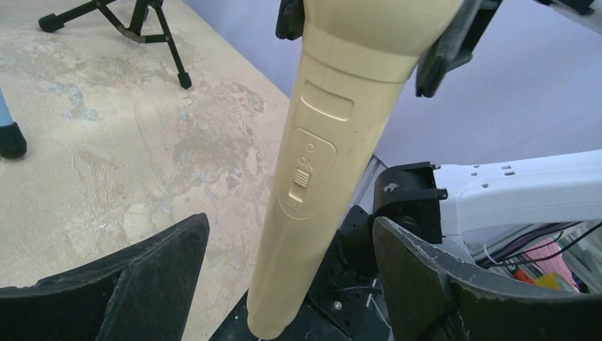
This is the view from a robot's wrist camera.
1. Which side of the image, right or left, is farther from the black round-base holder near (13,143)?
right
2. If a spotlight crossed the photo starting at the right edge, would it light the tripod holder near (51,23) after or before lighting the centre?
after
